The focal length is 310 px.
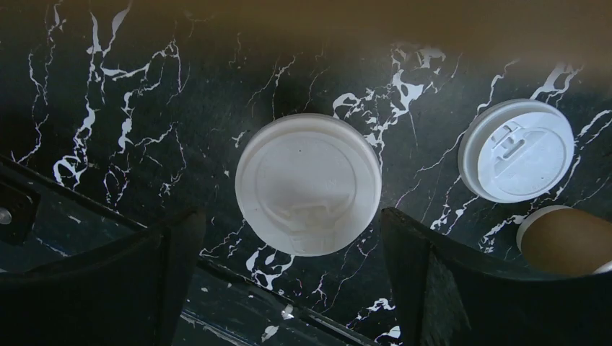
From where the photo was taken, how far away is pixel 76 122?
28.1cm

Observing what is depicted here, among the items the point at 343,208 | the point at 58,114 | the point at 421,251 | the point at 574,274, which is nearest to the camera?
the point at 421,251

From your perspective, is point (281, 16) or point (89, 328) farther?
point (281, 16)

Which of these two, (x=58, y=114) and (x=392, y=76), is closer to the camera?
(x=392, y=76)

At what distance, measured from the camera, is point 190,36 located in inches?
9.86

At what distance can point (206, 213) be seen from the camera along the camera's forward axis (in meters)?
0.306

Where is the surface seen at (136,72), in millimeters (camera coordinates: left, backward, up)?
(144, -262, 88)

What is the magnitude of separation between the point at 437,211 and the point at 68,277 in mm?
286

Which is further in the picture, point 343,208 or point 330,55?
point 330,55

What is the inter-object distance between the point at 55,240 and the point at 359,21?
0.371 meters

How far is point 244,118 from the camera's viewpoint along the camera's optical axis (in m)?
0.271

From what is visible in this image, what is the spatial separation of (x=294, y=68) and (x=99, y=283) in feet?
0.714

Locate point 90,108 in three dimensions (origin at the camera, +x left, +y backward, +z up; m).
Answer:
(0.192, -0.275, 0.060)

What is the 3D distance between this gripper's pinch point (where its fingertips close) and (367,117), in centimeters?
14.7

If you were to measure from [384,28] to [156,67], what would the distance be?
18.8 centimetres

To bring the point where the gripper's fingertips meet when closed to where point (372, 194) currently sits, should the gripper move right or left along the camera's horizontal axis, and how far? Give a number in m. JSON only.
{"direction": "right", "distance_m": 0.046}

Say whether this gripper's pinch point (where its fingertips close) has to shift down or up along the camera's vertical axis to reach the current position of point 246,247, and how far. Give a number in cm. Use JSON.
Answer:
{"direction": "down", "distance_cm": 5.5}

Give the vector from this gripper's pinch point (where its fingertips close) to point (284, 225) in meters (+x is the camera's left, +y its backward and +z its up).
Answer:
(0.005, -0.039, -0.012)

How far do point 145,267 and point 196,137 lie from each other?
20.1 cm

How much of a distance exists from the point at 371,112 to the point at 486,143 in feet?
0.310

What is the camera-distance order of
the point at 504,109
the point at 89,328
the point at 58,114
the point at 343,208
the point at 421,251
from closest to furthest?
the point at 89,328 → the point at 421,251 → the point at 343,208 → the point at 504,109 → the point at 58,114

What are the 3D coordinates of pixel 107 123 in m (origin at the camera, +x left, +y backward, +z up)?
(0.179, -0.279, 0.047)

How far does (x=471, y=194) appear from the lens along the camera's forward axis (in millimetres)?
285

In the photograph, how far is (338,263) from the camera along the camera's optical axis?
1.045ft

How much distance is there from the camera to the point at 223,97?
26.6 centimetres

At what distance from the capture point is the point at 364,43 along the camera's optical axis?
246 millimetres

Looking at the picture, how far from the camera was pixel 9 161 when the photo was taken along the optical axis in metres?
0.298
